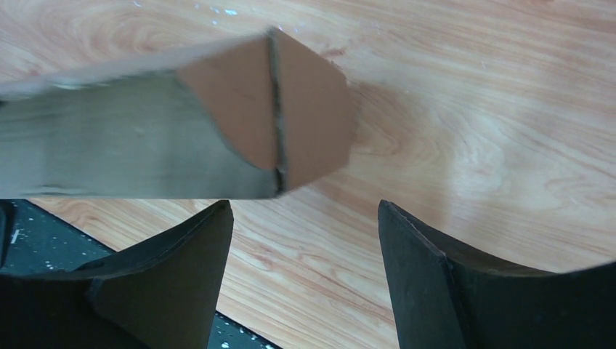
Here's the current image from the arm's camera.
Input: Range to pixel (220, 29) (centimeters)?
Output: Approximately 20.9 cm
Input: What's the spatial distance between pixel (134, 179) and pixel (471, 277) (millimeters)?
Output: Approximately 114 mm
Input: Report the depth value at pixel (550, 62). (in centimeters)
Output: Approximately 15.5 cm
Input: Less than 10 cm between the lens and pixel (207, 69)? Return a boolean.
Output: True
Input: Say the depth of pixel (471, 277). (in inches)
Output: Approximately 2.5 in
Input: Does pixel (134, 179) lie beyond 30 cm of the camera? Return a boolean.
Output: False
